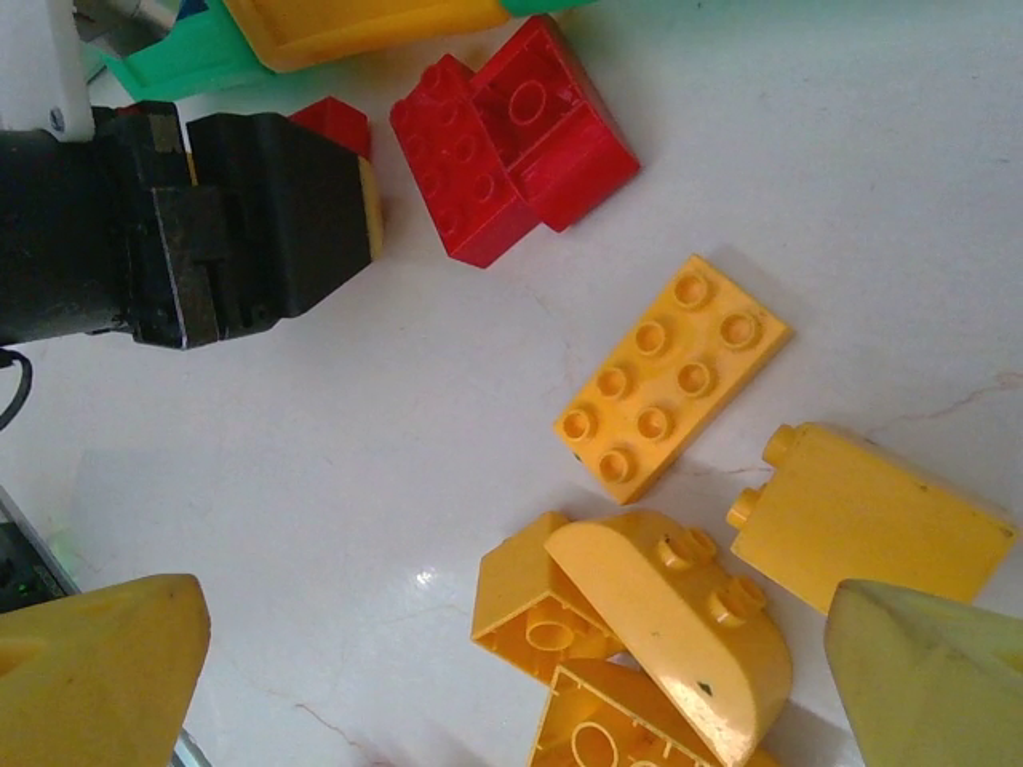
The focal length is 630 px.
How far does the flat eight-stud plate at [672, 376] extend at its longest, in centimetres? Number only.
6.3
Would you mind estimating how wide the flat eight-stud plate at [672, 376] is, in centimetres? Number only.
3.2
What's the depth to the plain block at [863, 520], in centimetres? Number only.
11.7
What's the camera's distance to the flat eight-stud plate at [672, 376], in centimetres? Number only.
16.4
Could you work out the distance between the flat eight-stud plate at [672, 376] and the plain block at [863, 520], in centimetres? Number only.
6.0
